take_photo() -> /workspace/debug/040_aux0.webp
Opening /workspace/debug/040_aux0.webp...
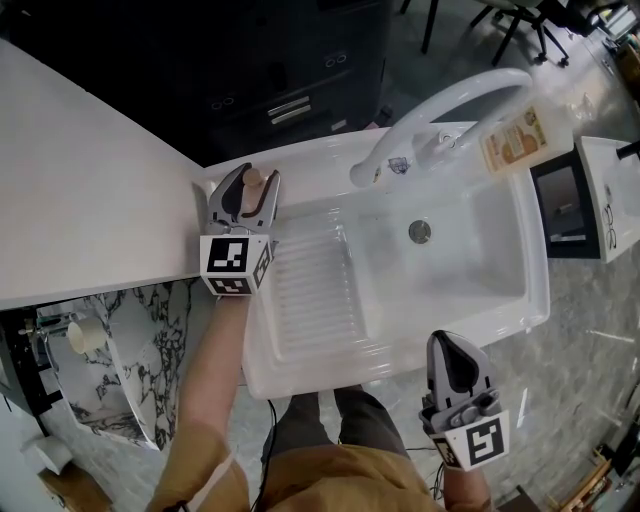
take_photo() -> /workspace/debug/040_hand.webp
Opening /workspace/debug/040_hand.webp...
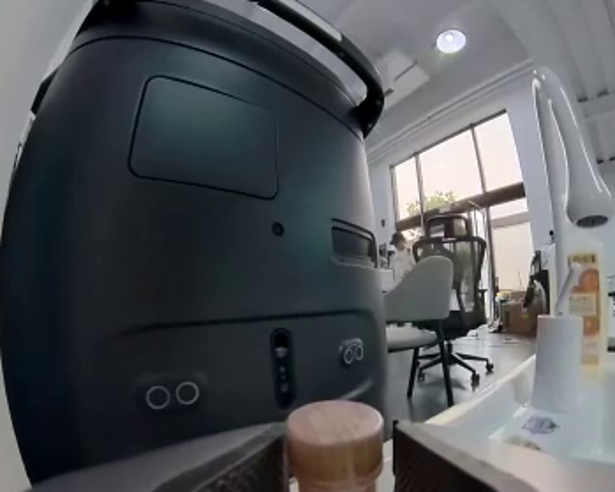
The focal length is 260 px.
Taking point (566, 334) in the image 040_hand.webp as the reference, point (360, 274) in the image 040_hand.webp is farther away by 18.5 centimeters.
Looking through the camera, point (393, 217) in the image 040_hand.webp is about 618.2 centimeters away.
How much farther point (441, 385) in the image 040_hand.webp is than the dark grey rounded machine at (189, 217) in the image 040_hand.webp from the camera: 131.9 centimeters.
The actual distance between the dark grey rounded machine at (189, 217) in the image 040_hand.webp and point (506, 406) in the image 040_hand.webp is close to 39.1 centimeters.
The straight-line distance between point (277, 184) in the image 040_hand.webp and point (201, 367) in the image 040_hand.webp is 21.5 centimeters.
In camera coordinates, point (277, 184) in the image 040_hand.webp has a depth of 31.8 centimeters.
